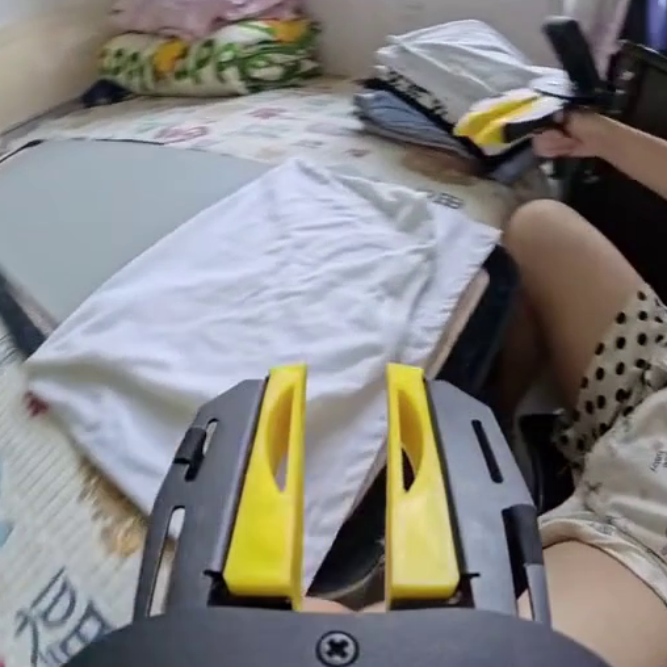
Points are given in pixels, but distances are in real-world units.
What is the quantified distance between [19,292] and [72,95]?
2812mm

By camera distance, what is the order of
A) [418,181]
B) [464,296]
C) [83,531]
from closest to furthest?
1. [83,531]
2. [464,296]
3. [418,181]

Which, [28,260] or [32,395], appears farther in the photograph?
[28,260]

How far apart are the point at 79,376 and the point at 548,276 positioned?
3.203 feet

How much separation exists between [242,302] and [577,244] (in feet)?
2.475

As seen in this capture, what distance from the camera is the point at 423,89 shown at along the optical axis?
1099mm

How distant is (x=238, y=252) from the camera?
2.300ft

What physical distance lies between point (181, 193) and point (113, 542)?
0.826 m

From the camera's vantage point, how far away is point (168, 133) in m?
1.404

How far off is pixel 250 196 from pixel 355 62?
210.6 centimetres

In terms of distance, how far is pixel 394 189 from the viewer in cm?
82.0

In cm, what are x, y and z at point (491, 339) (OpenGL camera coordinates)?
(28.3, -0.8, -62.6)

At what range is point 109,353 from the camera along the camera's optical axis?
0.529 m

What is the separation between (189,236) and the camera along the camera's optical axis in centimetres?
74.3

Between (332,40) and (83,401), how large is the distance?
2793 millimetres

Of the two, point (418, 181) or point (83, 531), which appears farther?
point (418, 181)

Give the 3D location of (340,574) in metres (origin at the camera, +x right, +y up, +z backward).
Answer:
(0.007, -0.288, -0.385)

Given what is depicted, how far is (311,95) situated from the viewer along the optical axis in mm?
1912

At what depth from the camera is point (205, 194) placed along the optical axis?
880 mm

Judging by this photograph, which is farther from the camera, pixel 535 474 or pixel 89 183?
pixel 89 183

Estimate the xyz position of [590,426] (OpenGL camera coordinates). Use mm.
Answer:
(574, -200, -687)

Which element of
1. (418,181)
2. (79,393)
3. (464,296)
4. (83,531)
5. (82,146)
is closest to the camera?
(83,531)

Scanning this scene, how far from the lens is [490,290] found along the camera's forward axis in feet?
2.335
